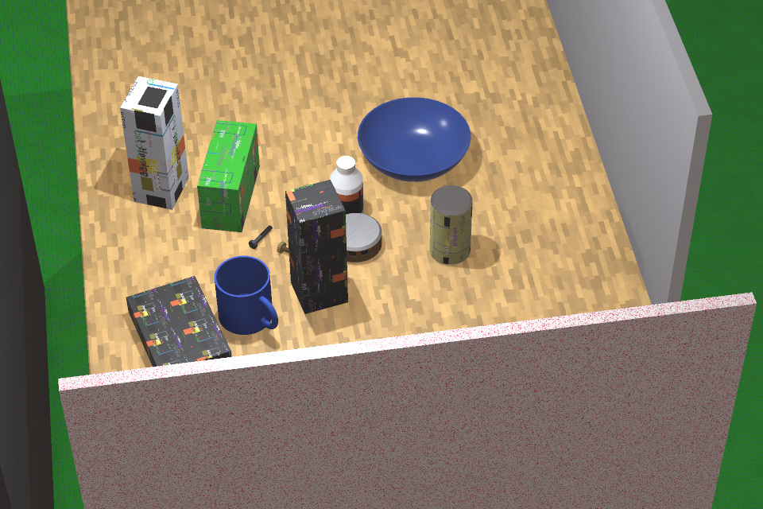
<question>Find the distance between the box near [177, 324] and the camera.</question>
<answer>279 centimetres</answer>
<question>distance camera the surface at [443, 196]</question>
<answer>286 centimetres</answer>
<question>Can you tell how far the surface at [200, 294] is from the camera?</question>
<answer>283 centimetres</answer>
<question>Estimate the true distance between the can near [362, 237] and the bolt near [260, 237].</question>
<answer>17 centimetres</answer>
